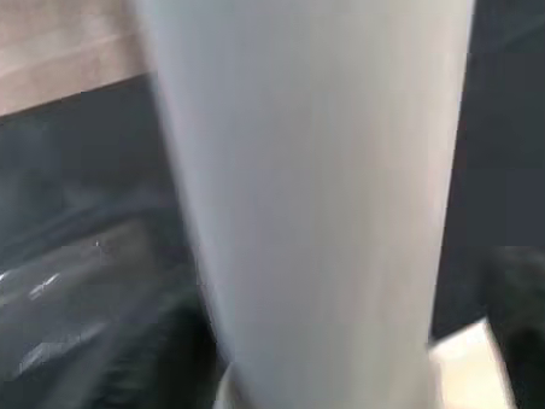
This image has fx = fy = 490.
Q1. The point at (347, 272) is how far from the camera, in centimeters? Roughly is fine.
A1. About 6 cm

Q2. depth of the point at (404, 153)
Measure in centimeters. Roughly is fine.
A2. About 6 cm

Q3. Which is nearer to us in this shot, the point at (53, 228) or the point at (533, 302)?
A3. The point at (533, 302)

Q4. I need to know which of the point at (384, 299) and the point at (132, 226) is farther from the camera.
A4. The point at (132, 226)

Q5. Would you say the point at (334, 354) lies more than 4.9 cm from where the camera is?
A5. Yes

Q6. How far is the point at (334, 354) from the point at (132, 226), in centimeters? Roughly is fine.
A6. About 22 cm

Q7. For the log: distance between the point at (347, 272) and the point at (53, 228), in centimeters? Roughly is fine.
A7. About 26 cm

